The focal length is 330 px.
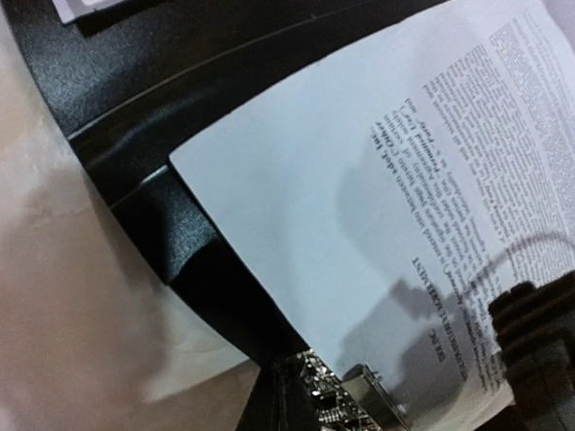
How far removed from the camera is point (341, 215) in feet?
0.31

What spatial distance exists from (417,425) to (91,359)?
122mm

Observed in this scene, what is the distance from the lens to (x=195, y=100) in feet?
0.25

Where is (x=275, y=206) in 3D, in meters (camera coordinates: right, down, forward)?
(-0.003, -0.002, 0.088)

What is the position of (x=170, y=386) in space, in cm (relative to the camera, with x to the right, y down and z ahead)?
(-3.3, 5.0, 8.2)

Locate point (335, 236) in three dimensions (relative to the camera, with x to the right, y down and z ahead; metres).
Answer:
(0.014, 0.006, 0.093)

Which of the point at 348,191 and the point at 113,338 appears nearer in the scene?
the point at 113,338

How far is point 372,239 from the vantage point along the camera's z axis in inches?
3.83

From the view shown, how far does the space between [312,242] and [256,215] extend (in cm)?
1.8

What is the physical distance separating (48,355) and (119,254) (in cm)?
3.4

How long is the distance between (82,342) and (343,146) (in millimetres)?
90

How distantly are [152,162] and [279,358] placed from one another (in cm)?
6.9

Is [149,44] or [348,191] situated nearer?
[149,44]

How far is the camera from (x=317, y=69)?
0.09 metres

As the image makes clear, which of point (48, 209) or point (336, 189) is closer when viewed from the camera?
point (48, 209)

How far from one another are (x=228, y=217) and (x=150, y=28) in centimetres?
5.4

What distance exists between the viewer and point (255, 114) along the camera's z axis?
0.08 metres

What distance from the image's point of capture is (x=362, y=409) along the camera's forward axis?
3.97 inches

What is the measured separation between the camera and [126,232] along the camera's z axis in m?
0.07

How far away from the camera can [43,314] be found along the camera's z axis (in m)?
0.06

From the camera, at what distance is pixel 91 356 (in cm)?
6.9
